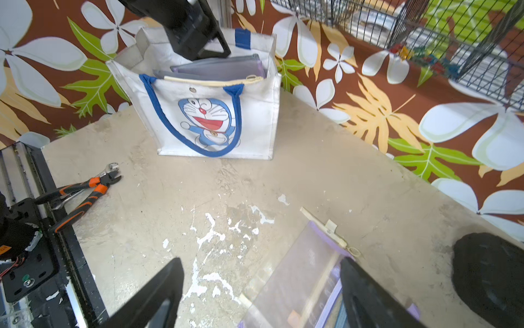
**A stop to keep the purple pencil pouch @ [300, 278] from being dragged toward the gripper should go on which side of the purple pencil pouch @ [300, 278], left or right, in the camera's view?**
left

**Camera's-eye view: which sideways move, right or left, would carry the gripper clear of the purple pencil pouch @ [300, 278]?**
left

